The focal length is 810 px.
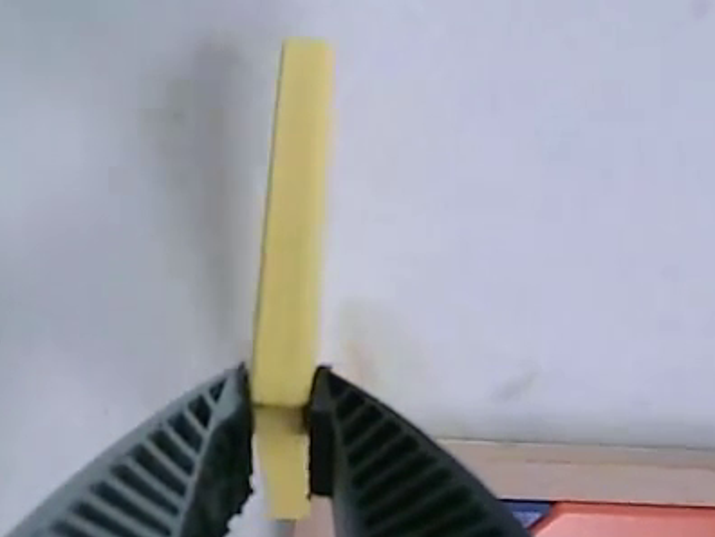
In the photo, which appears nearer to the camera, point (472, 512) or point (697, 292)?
point (472, 512)

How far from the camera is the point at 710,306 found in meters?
0.19

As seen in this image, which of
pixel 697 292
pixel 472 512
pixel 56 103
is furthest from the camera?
pixel 697 292

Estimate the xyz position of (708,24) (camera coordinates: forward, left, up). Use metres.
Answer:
(0.173, -0.072, 0.050)

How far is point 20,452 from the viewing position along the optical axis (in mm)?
183

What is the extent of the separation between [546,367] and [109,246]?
4.00 inches

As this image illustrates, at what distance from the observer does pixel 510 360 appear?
188 millimetres

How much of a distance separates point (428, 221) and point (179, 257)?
5.5 cm

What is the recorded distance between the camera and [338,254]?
17.8 centimetres

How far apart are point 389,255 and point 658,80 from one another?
6.7 centimetres

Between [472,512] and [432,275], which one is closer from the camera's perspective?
[472,512]

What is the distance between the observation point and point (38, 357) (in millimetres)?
178

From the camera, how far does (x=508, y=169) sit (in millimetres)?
176

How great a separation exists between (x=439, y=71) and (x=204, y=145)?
51mm

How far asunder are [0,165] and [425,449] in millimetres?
111

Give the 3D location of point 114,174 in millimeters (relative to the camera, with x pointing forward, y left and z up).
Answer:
(169, 51, 20)

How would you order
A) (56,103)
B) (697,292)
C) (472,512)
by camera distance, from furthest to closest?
(697,292) → (56,103) → (472,512)

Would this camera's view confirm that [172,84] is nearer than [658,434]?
Yes

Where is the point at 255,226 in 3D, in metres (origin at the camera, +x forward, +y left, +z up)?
(0.175, 0.022, 0.009)

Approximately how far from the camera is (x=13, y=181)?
16.7 cm

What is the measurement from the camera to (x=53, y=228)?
0.559 ft

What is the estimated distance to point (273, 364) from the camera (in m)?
0.12

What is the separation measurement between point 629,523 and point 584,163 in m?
0.09
